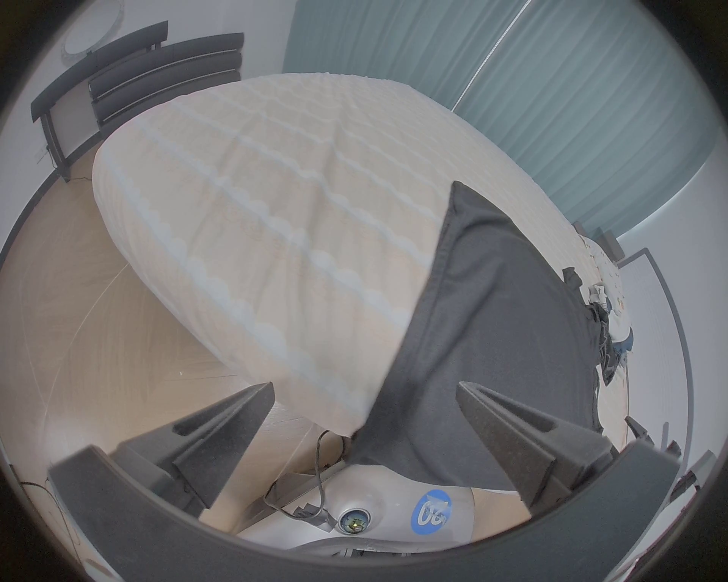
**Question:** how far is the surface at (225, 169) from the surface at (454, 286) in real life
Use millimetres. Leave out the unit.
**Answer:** 279

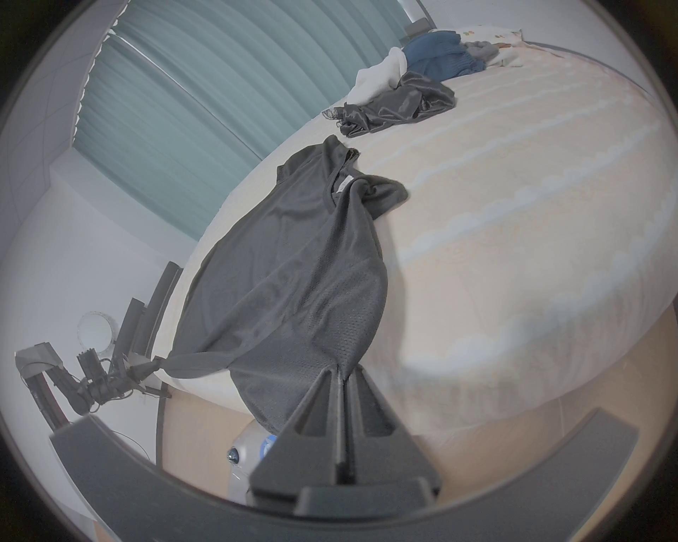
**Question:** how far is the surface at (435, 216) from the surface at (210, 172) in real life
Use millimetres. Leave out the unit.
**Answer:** 2200

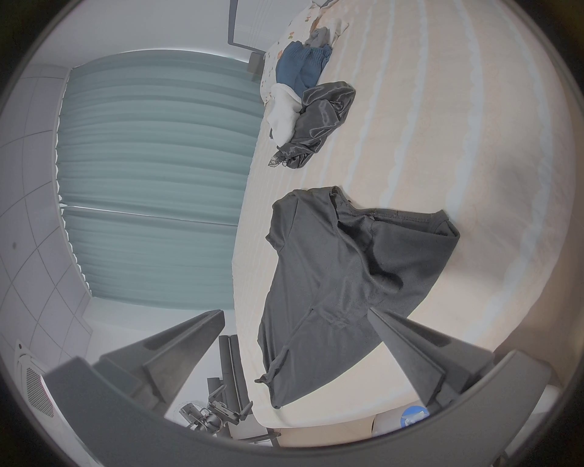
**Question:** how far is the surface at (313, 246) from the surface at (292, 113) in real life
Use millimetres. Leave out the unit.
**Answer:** 317

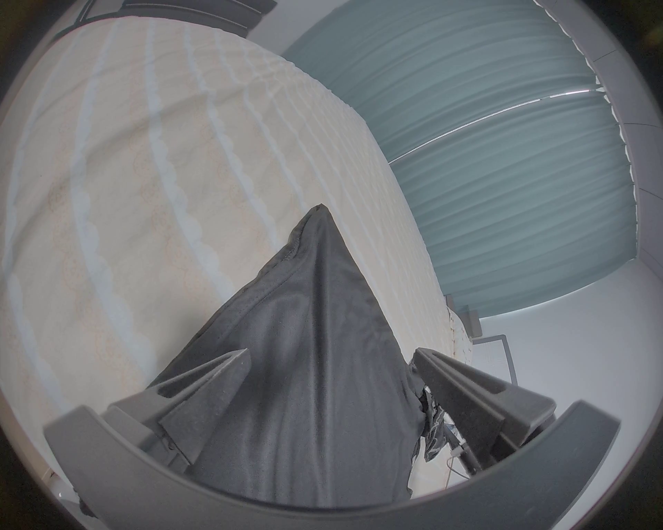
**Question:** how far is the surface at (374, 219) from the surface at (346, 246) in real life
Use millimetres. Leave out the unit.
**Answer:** 213

